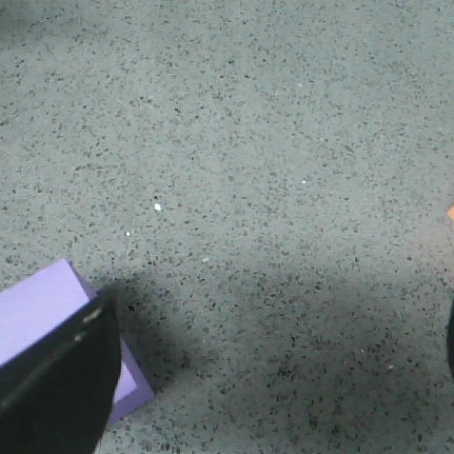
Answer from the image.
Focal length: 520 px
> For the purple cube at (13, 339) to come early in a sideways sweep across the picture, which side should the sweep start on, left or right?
left
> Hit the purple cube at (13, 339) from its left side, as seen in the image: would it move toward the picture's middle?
yes
